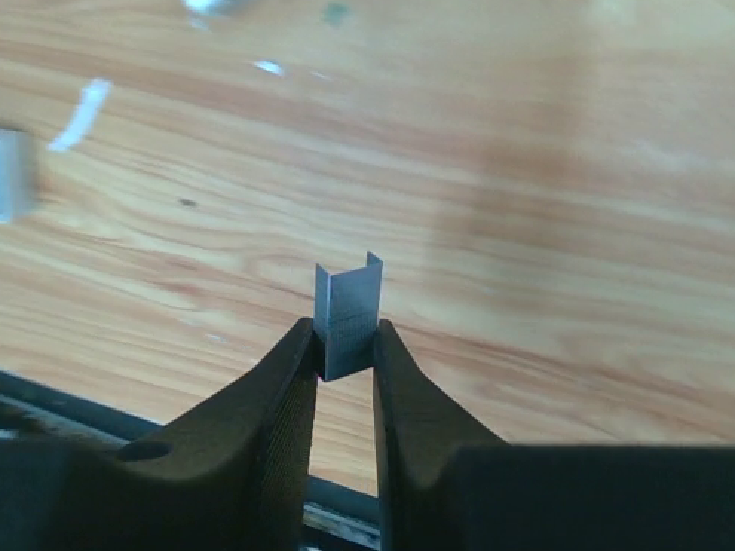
Input: Depth reading at the spot at pixel <392, 21>? Reply in plain English.
Output: The picture puts the spot at pixel <392, 21> at a depth of 170 millimeters.
Input: If I'm looking through this camera, how far away is the spot at pixel <447, 128>? Reply in plain English.
Output: The camera sees the spot at pixel <447, 128> at a depth of 175 millimeters.
Input: Depth reading at the spot at pixel <484, 178>? Reply in plain English.
Output: In this image, the depth of the spot at pixel <484, 178> is roughly 177 millimeters.
Input: Depth estimate for the spot at pixel <330, 103>, please. Reply in plain English.
Output: Looking through the camera, the spot at pixel <330, 103> is about 182 millimeters away.
Input: please estimate depth for the spot at pixel <533, 171>
Reply in plain English.
Output: The camera sees the spot at pixel <533, 171> at a depth of 172 millimeters.
Input: Find the depth of the spot at pixel <668, 336>. Reply in plain English.
Output: The depth of the spot at pixel <668, 336> is 177 millimeters.
Input: What's the range from the camera to the spot at pixel <532, 15>? Reply in plain English.
Output: The spot at pixel <532, 15> lies at roughly 159 millimeters from the camera.
